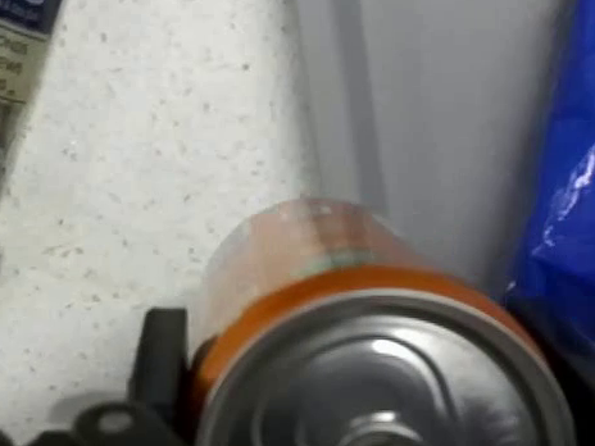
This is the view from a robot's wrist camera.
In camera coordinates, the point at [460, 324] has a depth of 14.1 centimetres.
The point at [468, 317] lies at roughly 14.1 centimetres from the camera.
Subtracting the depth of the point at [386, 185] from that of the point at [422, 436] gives -15.9 centimetres.
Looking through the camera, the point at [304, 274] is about 15.0 centimetres away.
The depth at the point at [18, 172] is 29.8 centimetres.
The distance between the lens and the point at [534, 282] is 27.4 centimetres.
